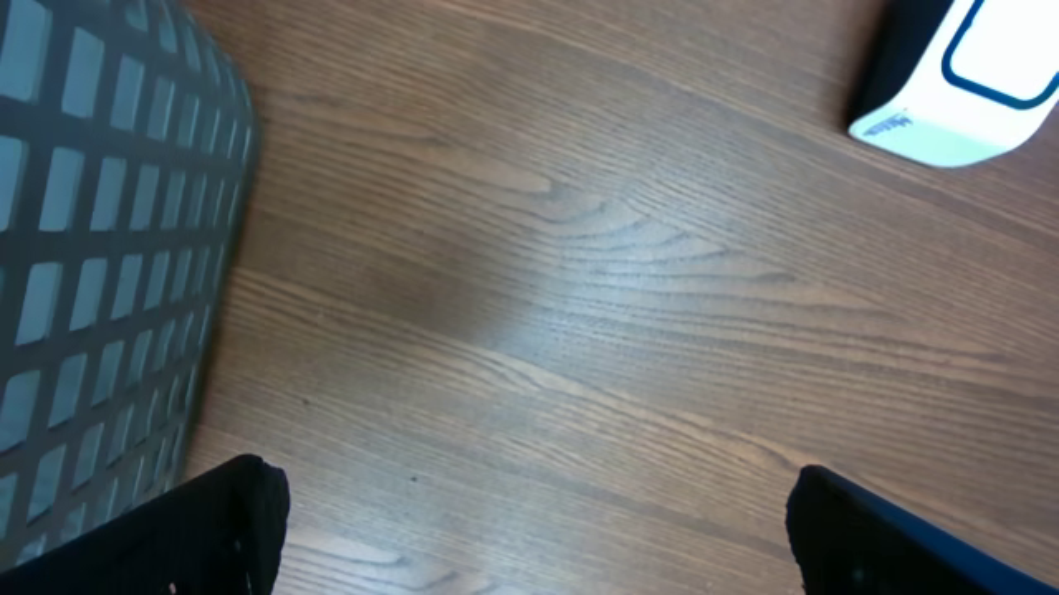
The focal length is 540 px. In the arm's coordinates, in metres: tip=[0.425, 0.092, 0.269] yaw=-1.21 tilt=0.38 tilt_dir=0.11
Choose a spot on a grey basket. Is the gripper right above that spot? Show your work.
Grey basket: at (129, 126)
Spot straight below the gripper: (490, 312)
Offset right in the image ~ -0.131 m
Offset up in the image ~ 0.085 m
Image right, in the arm's axes = (cos(yaw), sin(yaw)) = (cos(-1.21), sin(-1.21)) = (0.353, -0.936)
Image up, in the arm's axes = (-sin(yaw), cos(yaw)) = (0.936, 0.353)
Move = offset right * image right + offset up * image up = -0.131 * (0.353, -0.936) + 0.085 * (0.936, 0.353) = (0.033, 0.153) m
Goal = tip + move = (0.425, 0.092) + (0.033, 0.153) = (0.458, 0.245) m
Distance to move = sqrt(0.033**2 + 0.153**2) = 0.157 m
Lined up (within 0.02 m)? 0.157 >= 0.02, so no
